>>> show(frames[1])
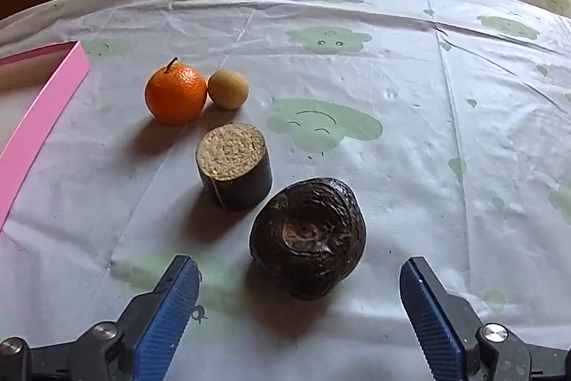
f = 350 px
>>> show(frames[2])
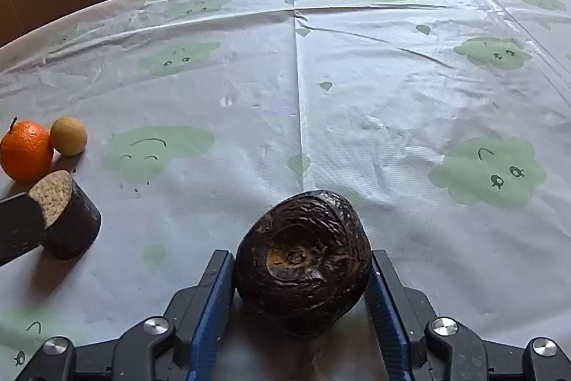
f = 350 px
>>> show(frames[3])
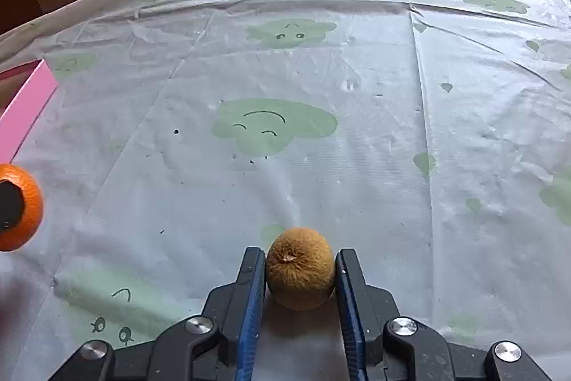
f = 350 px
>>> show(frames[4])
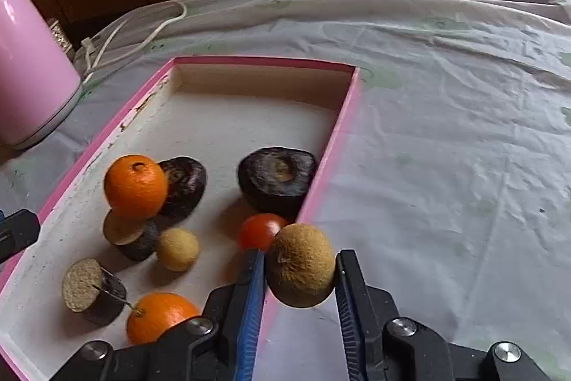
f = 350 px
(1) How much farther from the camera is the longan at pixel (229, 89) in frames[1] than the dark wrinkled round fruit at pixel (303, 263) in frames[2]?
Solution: 0.103 m
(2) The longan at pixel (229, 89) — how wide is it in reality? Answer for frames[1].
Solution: 0.027 m
